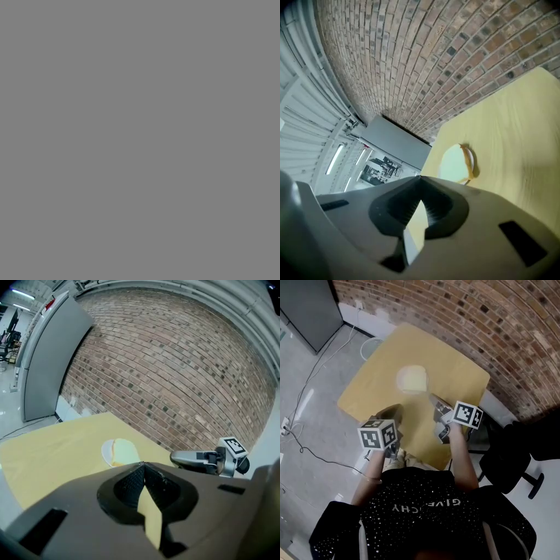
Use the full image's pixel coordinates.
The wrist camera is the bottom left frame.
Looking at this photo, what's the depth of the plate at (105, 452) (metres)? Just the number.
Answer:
0.282
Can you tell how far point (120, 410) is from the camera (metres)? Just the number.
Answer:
0.816
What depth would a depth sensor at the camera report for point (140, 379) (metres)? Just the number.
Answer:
0.713
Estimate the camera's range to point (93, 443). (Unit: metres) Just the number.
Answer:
0.294
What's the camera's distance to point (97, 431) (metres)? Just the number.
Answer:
0.366
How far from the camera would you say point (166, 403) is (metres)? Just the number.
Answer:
0.705
